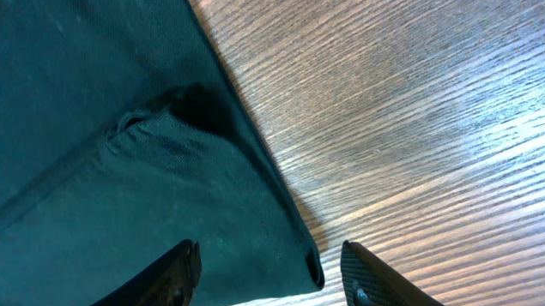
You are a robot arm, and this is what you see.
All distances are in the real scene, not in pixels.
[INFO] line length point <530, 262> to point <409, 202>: 7.2 cm
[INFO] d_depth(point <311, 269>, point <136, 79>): 3.1 cm
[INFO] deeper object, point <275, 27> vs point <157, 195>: point <157, 195>
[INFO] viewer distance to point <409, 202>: 14.0 cm
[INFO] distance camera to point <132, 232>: 17.2 cm
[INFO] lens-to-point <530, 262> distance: 14.4 cm
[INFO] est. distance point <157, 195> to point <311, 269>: 9.9 cm
